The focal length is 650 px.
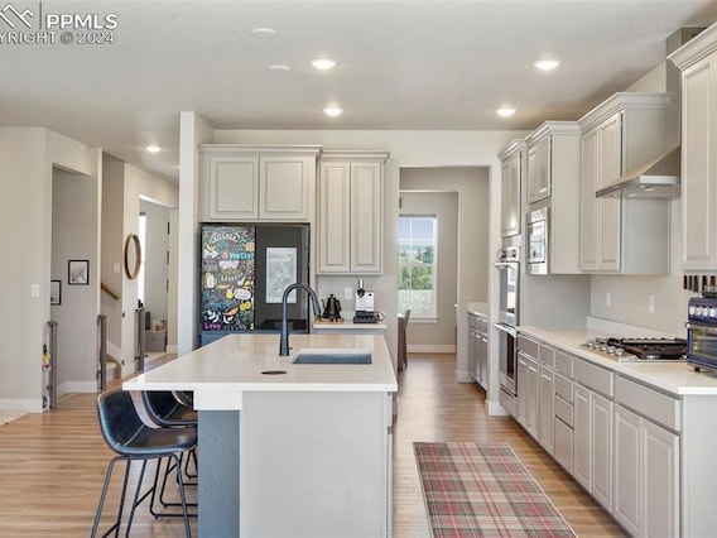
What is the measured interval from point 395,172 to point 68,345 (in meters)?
4.14

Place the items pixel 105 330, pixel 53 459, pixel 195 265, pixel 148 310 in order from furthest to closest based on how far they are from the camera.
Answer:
pixel 148 310
pixel 105 330
pixel 195 265
pixel 53 459

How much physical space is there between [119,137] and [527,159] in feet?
13.4

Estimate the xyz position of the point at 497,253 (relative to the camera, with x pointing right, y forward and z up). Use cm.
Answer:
(135, 630, 15)

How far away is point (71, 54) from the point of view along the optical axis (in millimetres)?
4080

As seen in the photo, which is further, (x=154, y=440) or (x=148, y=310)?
(x=148, y=310)

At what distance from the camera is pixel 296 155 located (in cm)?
575

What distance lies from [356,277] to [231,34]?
3.03 metres

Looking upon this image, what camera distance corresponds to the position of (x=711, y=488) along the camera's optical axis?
8.63 ft

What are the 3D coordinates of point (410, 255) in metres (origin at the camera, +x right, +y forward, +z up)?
(0.91, 11.39, 0.23)

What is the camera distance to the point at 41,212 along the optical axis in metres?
6.27

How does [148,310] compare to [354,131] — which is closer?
[354,131]

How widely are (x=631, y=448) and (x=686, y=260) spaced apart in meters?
0.96

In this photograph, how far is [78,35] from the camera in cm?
376

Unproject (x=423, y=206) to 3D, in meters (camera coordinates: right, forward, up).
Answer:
(1.11, 11.19, 1.07)

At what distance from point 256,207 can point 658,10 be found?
3510 millimetres

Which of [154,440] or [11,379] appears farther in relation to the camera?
[11,379]

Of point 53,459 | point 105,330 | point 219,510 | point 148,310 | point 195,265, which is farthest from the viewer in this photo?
point 148,310

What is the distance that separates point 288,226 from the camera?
18.7 feet

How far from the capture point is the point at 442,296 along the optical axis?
36.7 ft

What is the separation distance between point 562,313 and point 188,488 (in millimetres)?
3279

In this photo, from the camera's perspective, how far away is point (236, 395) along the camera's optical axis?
266 centimetres

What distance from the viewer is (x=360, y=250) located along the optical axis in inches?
237
